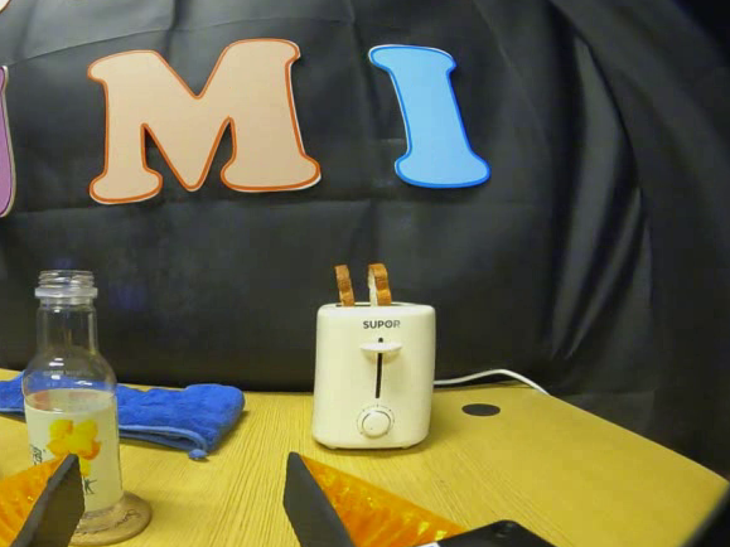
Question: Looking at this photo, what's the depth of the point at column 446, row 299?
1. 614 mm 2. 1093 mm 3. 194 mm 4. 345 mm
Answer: 1

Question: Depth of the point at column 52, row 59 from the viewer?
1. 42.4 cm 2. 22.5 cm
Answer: 1

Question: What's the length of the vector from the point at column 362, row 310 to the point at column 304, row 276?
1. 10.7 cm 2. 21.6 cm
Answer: 2

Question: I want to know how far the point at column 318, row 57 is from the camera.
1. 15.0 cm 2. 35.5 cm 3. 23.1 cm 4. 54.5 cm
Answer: 4

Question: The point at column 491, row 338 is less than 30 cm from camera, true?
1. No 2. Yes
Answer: 1

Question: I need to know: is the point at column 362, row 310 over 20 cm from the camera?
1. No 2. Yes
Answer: 2

